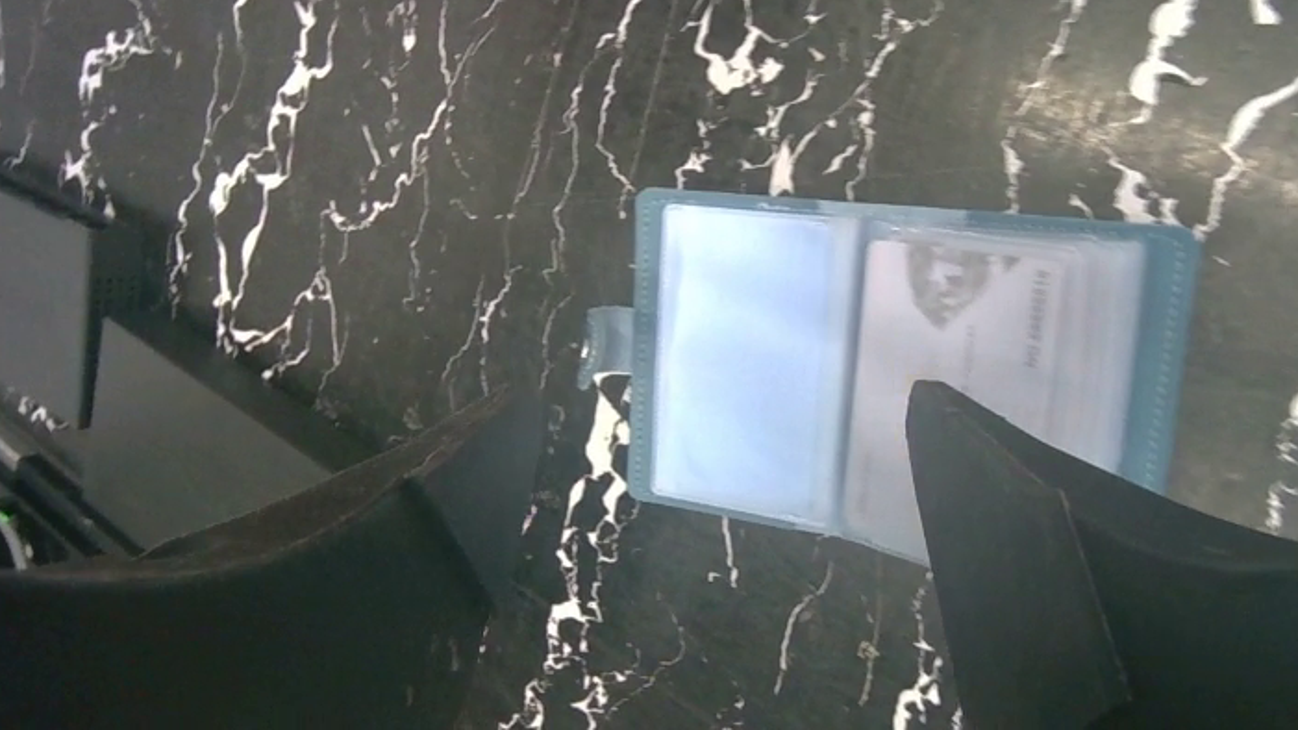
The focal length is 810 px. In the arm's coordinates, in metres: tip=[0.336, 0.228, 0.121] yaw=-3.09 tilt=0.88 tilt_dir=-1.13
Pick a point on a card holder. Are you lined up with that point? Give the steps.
Card holder: at (810, 302)
Where the gripper would land if lowered vertically: (856, 336)
Error right in the image: about -0.015 m
Error up in the image: about 0.009 m
Image right, in the arm's axes = (cos(yaw), sin(yaw)) = (cos(-3.09), sin(-3.09)) = (-0.999, -0.052)
Image up, in the arm's axes = (-sin(yaw), cos(yaw)) = (0.052, -0.999)
Move = error right * image right + error up * image up = -0.015 * (-0.999, -0.052) + 0.009 * (0.052, -0.999) = (0.015, -0.008) m
Target = tip + move = (0.336, 0.228) + (0.015, -0.008) = (0.351, 0.220) m
Length of the move = sqrt(0.015^2 + (-0.008)^2) = 0.017 m
Lined up (within 0.02 m)? 0.017 < 0.02, so yes
